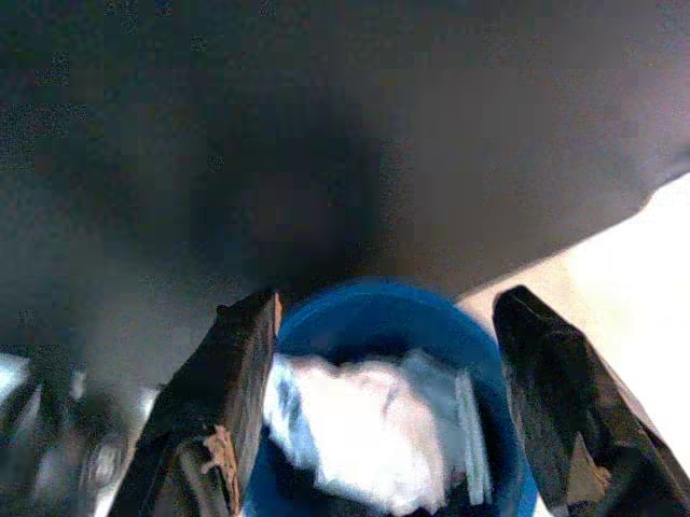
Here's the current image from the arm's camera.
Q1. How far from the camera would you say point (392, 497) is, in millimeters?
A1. 393 millimeters.

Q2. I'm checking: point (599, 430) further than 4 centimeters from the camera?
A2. Yes.

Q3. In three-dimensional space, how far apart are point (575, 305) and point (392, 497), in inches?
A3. 15.9 inches.

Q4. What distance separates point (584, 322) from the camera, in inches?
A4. 24.5 inches.

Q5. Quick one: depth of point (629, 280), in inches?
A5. 25.0 inches.

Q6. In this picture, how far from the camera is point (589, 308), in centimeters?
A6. 62.8 centimeters.

